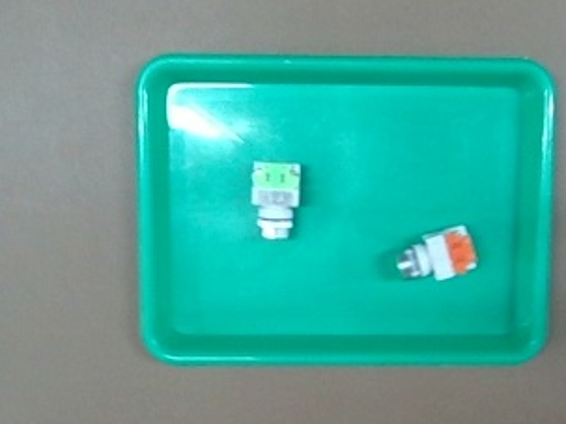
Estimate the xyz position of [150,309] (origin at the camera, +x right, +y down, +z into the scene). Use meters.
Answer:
(-0.109, 0.081, 0.611)

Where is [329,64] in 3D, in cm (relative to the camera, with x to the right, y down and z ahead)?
(3.8, -11.7, 58.1)

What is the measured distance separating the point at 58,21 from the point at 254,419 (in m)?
0.372

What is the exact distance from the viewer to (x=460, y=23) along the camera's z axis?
596 mm

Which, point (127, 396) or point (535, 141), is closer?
point (535, 141)

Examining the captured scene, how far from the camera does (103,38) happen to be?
615 millimetres

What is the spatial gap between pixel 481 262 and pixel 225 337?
230 mm

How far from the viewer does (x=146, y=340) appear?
0.613 m

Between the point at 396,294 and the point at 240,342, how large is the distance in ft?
0.461

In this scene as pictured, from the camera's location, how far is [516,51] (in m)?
0.595

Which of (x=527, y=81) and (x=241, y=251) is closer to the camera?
(x=527, y=81)

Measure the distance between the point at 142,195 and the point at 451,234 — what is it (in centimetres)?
25.2

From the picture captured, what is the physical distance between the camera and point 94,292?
633 millimetres

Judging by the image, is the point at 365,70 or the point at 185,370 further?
the point at 185,370

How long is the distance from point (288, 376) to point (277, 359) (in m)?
0.033

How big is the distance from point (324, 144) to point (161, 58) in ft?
0.481

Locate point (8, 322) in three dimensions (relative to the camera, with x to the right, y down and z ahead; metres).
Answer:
(-0.233, 0.095, 0.639)

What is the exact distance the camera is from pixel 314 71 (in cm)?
58.9

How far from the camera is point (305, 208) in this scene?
616mm

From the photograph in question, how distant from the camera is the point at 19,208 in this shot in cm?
63.1

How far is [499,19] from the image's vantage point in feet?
1.949
